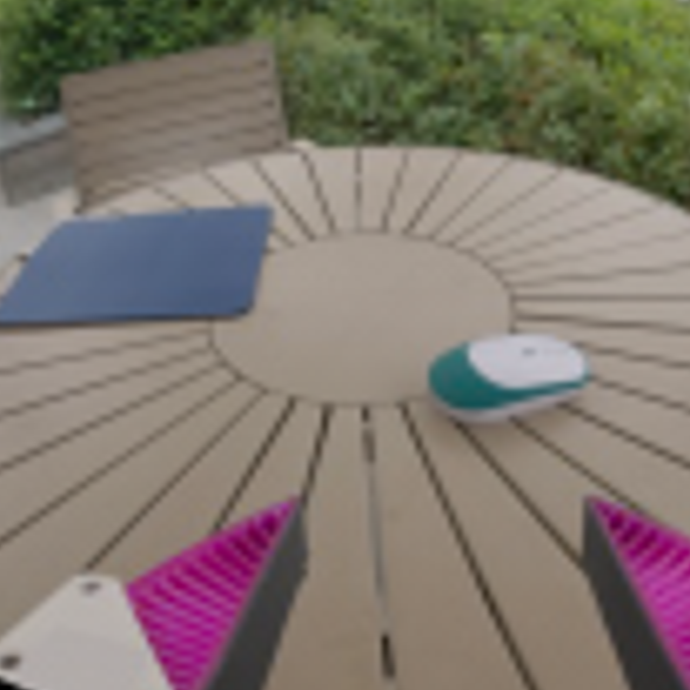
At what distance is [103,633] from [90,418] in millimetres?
298

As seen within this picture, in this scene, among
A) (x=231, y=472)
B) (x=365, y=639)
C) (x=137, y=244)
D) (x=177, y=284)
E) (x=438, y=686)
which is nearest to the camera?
(x=438, y=686)

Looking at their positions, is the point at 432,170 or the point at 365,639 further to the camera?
the point at 432,170

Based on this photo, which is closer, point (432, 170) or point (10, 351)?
point (10, 351)

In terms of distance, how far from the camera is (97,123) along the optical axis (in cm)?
103.5

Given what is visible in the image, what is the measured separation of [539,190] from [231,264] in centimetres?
35.6

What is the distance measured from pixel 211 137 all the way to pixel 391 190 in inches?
25.38

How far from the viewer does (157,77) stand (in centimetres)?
106.7

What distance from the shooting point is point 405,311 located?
17.38 inches

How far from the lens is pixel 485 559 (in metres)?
0.265

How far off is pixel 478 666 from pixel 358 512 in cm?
10.3

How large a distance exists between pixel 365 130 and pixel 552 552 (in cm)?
239.7

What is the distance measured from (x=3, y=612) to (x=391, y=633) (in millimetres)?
202

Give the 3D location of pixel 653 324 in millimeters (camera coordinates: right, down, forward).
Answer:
(233, -12, 404)

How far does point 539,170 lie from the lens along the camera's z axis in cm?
68.4

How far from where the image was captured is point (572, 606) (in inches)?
9.33

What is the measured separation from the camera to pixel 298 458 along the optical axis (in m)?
0.329

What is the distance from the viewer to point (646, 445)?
1.021ft

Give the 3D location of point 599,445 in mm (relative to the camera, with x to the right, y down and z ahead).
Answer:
(145, 61, 316)

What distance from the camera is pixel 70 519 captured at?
0.295 m

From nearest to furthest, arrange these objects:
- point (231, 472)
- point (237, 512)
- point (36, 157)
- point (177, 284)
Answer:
point (237, 512), point (231, 472), point (177, 284), point (36, 157)

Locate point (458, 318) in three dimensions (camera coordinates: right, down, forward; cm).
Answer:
(8.4, -2.0, 43.2)

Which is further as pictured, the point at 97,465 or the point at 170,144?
the point at 170,144
